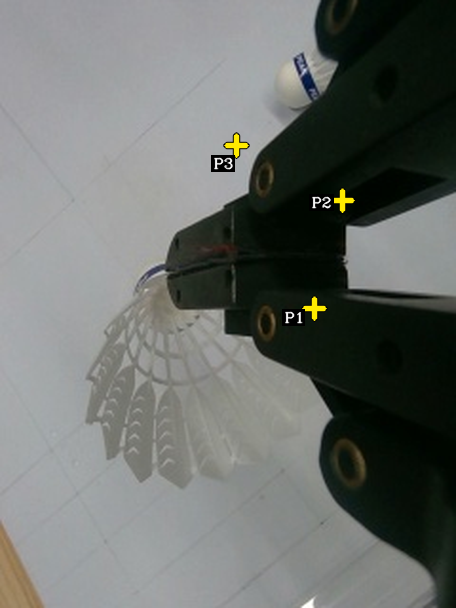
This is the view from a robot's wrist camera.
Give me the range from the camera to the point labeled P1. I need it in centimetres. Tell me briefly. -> 6.7 cm.
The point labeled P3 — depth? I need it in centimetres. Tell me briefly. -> About 24.9 cm from the camera.
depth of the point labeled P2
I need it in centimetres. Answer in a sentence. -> Its depth is about 7.6 cm.
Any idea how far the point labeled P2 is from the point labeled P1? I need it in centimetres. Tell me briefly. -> Estimated: 2.3 cm.
